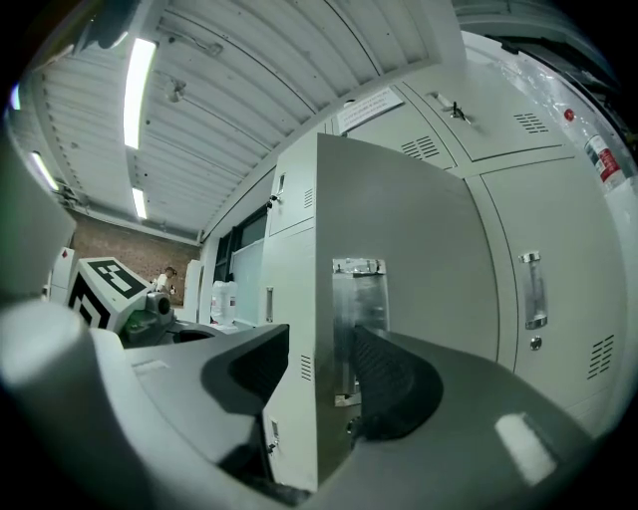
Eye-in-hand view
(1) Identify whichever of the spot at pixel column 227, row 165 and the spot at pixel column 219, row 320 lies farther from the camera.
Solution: The spot at pixel column 227, row 165
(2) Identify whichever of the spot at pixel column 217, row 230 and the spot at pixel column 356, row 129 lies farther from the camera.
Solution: The spot at pixel column 217, row 230
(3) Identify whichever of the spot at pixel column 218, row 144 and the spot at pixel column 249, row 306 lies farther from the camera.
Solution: The spot at pixel column 249, row 306
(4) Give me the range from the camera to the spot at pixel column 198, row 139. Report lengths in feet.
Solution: 4.0 ft
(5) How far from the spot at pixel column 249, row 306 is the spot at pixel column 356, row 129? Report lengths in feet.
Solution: 7.4 ft
